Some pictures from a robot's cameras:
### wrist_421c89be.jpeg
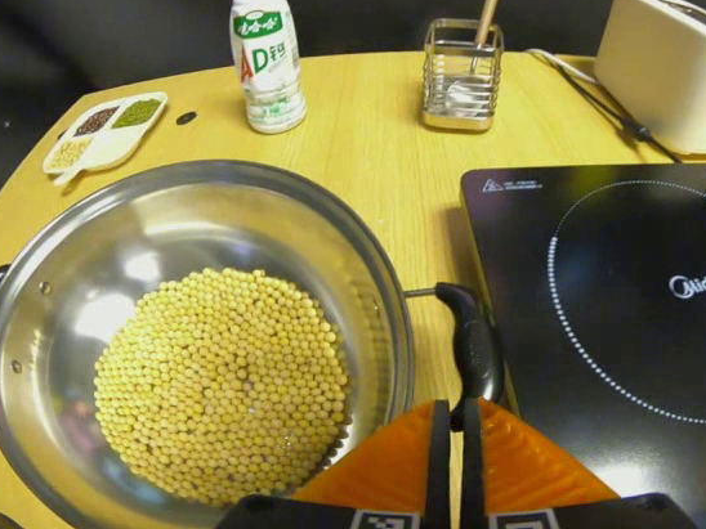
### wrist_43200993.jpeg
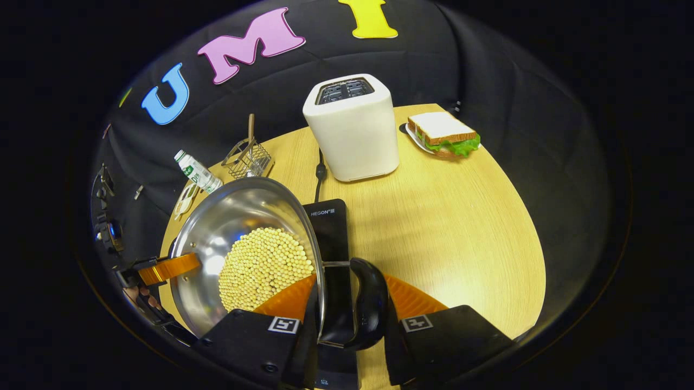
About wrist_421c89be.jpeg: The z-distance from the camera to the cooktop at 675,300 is 6.8 inches.
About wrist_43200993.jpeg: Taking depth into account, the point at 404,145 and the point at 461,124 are 5.3 inches apart.
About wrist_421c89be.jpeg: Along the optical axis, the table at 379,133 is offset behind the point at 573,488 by 12.8 inches.
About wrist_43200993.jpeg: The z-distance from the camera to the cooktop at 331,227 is 8.5 inches.
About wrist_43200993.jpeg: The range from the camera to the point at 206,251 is 7.6 inches.
